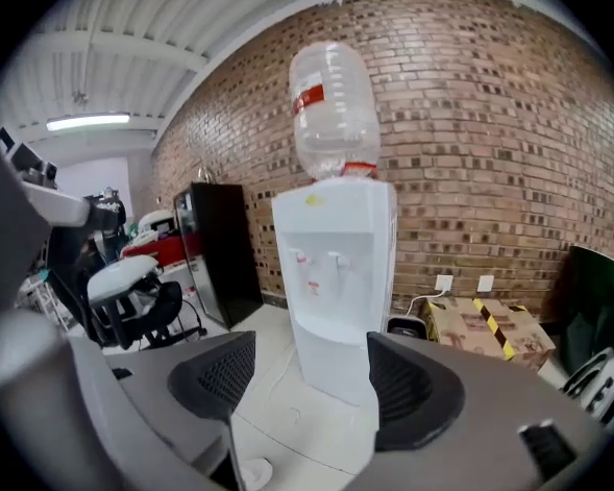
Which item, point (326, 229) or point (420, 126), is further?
point (420, 126)

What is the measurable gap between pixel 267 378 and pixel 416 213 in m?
1.144

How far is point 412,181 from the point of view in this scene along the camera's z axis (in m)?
0.642

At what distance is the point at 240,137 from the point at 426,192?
4.249 feet

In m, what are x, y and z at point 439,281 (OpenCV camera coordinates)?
(0.711, 0.191, 0.677)

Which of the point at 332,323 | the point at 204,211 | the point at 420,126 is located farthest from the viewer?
the point at 204,211

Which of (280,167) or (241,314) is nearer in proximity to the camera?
(280,167)

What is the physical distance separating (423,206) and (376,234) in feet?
1.928

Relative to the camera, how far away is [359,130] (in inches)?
12.53

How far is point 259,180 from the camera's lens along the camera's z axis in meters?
1.062

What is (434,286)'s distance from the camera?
698 millimetres

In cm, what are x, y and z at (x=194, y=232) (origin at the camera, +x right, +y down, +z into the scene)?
(-71.9, -8.5, 89.0)

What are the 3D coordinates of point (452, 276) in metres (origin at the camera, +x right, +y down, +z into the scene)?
(0.768, 0.158, 0.634)

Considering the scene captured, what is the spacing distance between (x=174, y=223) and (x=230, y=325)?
1056 millimetres

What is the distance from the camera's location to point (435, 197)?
1.985 ft

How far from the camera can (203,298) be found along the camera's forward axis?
3.582ft

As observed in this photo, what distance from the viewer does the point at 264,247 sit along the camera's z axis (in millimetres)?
1204

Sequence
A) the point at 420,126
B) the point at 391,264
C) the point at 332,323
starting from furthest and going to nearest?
the point at 420,126 > the point at 332,323 > the point at 391,264

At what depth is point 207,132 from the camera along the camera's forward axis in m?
1.197

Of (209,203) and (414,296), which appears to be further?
(209,203)

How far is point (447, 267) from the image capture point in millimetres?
642

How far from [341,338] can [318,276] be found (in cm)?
19.4

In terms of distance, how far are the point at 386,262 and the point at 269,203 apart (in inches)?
37.18
